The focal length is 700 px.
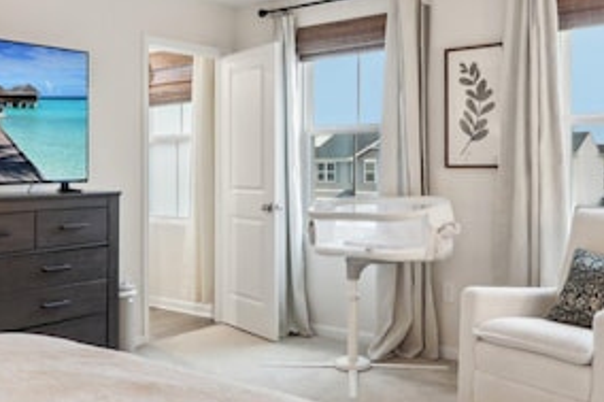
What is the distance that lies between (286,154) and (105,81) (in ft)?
4.29

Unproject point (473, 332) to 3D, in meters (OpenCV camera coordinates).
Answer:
(0.76, 0.59, 3.17)

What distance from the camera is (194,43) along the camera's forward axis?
4.98 meters

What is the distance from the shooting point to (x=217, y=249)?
209 inches

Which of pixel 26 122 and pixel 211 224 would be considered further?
pixel 211 224

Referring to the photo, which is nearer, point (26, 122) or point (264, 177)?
point (26, 122)

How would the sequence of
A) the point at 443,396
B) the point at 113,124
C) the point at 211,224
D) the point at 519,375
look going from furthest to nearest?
the point at 211,224 → the point at 113,124 → the point at 443,396 → the point at 519,375

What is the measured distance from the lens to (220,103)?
206 inches

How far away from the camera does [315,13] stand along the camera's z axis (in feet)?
16.0

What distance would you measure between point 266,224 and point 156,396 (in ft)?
10.9

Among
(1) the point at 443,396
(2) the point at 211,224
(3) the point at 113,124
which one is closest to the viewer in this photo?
(1) the point at 443,396

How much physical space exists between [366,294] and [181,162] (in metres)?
2.14

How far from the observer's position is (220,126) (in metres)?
5.26

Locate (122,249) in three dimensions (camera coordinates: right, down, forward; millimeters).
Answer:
(-1171, 312, 4512)

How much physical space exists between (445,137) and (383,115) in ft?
1.35

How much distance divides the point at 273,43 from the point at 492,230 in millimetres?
1975

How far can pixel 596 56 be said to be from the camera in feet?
12.7

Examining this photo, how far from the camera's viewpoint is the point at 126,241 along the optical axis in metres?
4.53

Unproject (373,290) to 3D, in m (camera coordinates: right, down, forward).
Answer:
(0.48, 0.60, 4.78)

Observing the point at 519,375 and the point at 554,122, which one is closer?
the point at 519,375

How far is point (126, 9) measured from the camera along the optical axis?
4482 millimetres

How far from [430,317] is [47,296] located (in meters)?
2.25

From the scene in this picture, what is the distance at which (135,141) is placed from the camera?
4537mm
